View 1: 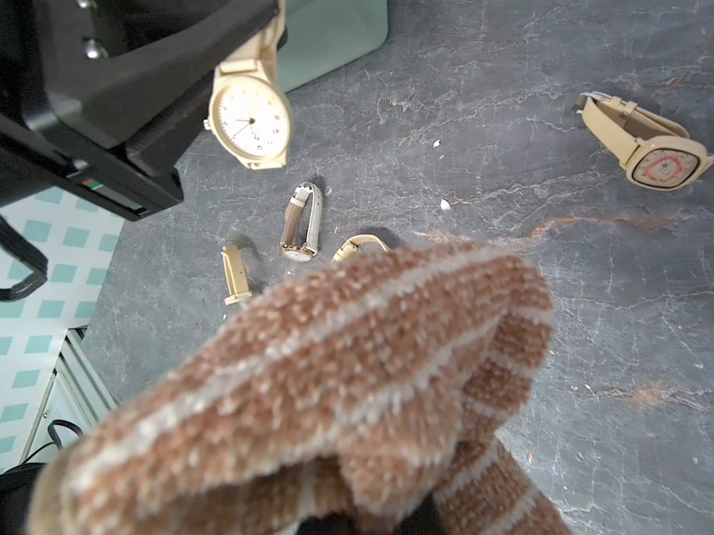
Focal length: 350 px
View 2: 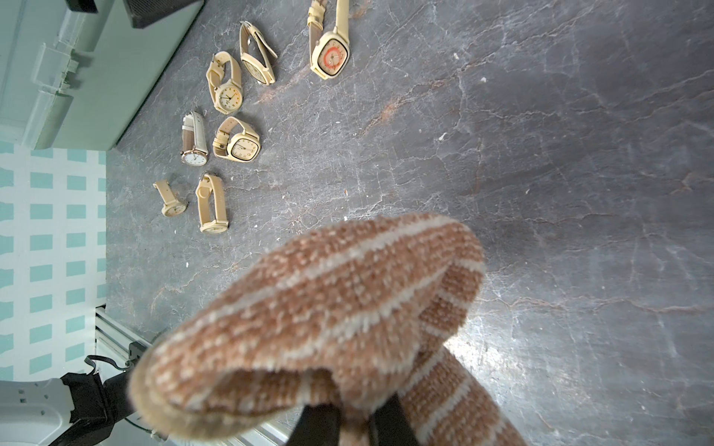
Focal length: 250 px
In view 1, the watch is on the right.
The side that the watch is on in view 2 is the left.
